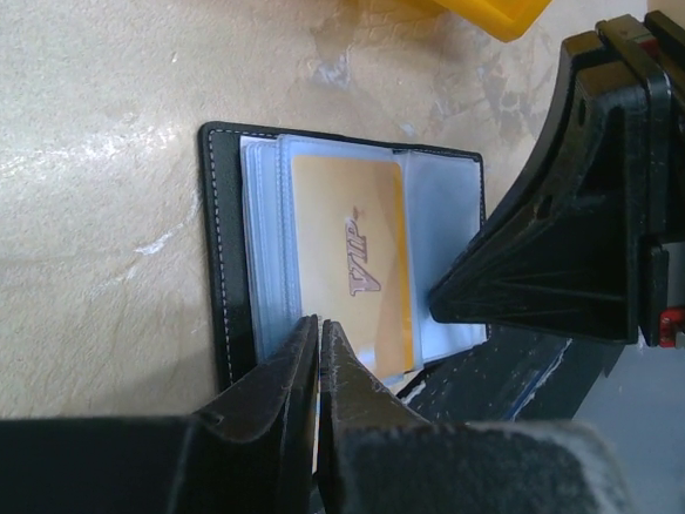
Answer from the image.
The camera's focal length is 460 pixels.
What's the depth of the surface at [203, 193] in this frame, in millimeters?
About 147 millimeters from the camera.
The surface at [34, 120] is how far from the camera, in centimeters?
Looks like 11.7 centimeters.
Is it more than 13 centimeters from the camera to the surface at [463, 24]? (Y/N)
Y
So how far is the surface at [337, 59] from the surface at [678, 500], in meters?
roughly 0.573 meters
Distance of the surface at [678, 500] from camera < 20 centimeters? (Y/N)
N
